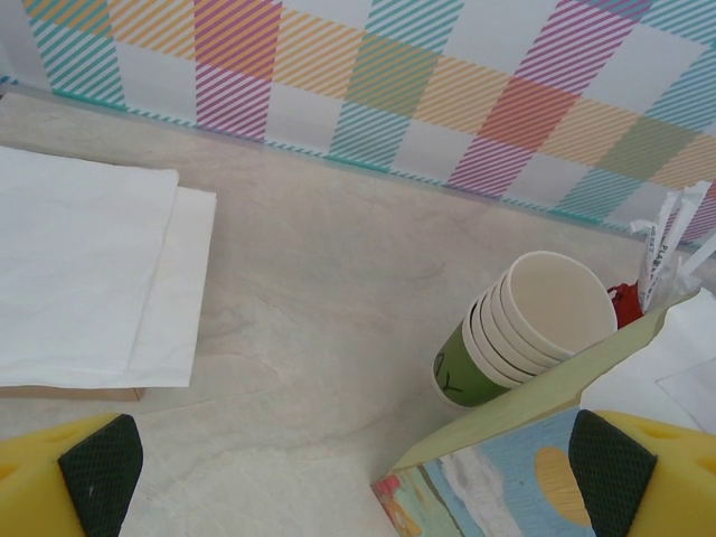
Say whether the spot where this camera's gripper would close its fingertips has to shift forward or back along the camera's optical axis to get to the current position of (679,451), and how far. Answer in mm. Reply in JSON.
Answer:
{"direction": "back", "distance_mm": 23}

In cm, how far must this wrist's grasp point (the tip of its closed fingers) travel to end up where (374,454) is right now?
32.7

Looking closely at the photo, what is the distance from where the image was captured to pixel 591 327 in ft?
1.078

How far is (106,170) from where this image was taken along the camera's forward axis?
406mm

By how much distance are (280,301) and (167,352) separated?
13.9 cm

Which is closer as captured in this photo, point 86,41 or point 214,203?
point 214,203

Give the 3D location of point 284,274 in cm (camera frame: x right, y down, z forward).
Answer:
(-7.1, 0.5, 46.8)

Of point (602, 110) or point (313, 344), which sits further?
point (602, 110)

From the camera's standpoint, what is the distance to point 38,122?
1.609 ft

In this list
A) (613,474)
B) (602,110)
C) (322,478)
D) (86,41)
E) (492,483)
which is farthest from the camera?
(602,110)

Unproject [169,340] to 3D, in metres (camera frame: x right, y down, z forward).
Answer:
(-0.141, 0.055, 0.338)

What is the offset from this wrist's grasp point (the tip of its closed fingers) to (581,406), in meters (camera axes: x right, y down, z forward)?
(0.083, 0.015, 0.067)

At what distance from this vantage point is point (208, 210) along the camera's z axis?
0.417 m

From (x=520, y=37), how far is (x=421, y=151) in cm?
17.7

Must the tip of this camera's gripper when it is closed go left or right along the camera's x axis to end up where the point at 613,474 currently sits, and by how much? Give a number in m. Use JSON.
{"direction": "right", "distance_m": 0.047}

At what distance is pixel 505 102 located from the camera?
521 millimetres

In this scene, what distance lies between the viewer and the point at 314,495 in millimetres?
361

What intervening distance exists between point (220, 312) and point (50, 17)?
1.207 feet

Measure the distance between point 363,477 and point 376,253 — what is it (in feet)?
0.795

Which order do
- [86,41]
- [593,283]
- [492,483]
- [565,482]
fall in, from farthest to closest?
[86,41]
[593,283]
[492,483]
[565,482]

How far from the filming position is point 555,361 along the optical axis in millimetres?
302

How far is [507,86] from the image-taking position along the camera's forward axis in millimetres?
504

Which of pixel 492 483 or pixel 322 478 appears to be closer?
pixel 492 483

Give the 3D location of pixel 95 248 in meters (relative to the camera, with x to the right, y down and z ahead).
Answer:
(-0.213, -0.017, 0.362)

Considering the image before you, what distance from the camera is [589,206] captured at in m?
0.657

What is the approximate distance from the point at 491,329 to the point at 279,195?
1.000 feet

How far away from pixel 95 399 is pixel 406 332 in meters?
0.293
